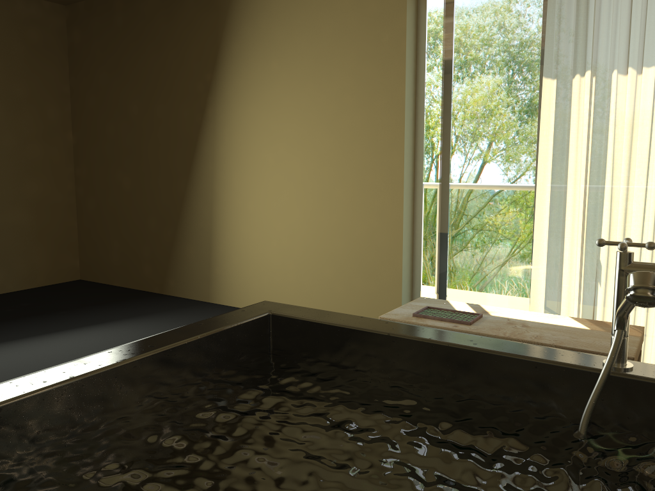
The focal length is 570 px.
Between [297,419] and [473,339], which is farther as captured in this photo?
[473,339]

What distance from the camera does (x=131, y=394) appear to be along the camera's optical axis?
115 cm

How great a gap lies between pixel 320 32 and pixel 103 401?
131 inches

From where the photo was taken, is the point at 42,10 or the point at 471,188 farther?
the point at 42,10

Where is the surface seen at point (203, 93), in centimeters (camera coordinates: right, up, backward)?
(-100, 116, -456)

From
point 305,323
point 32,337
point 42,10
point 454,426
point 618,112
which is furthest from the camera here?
point 42,10

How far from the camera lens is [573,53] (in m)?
3.02

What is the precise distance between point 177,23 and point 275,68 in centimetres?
110

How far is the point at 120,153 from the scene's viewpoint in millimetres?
5194

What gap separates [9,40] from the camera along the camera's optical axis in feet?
16.4

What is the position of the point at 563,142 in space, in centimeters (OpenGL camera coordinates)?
(129, 52, -310)

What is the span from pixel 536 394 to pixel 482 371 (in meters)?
0.11

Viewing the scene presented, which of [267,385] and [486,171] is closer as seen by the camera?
[267,385]

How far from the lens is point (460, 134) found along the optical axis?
11.9ft

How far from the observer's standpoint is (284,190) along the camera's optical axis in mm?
4220

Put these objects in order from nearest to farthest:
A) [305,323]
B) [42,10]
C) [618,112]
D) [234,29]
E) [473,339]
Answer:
[473,339], [305,323], [618,112], [234,29], [42,10]

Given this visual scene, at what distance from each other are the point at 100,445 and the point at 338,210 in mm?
3046

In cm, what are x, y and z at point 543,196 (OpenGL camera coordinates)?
(121, 23, -318)

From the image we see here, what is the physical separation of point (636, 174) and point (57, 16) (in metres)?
5.11

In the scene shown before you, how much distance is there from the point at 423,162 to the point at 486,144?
43 centimetres

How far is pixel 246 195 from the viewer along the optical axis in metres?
4.42

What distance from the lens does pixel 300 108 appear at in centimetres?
407

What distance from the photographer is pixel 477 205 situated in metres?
3.61
